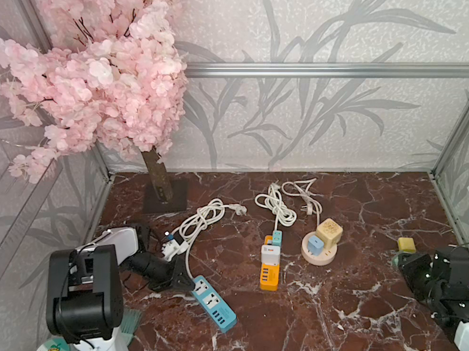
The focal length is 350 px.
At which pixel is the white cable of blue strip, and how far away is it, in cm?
(211, 212), 109.3 cm
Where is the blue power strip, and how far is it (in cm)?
(225, 317), 86.9 cm
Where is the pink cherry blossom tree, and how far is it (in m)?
(109, 80), 0.591 m
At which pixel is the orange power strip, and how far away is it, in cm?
(270, 275), 94.3 cm
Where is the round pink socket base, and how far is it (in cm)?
(327, 255), 99.1 cm
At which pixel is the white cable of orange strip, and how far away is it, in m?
(285, 217), 1.069 m
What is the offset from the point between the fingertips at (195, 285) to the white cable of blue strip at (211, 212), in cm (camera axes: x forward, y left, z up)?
18.1, -1.9, 18.6
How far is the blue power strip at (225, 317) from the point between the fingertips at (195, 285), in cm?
11.5
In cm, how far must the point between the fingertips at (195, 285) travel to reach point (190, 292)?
2.7
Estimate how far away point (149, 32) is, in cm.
66.2
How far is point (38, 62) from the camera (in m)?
0.62
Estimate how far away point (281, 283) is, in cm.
96.0
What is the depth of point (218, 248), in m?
1.03
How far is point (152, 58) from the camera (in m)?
0.65
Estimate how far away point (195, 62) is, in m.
0.96
